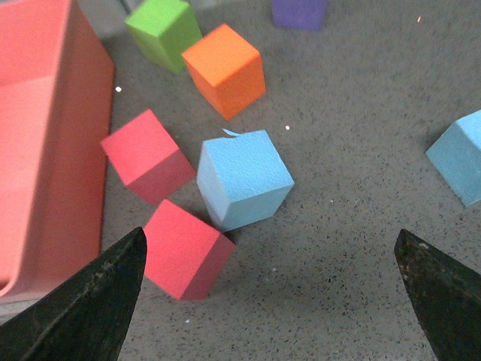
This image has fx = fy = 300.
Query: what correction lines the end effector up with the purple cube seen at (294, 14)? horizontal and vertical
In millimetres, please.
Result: Right 57 millimetres; up 65 millimetres
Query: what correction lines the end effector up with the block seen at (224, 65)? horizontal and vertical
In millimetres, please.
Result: Left 25 millimetres; up 20 millimetres
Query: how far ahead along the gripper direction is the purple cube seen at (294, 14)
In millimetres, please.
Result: About 339 millimetres
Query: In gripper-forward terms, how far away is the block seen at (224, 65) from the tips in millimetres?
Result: About 238 millimetres
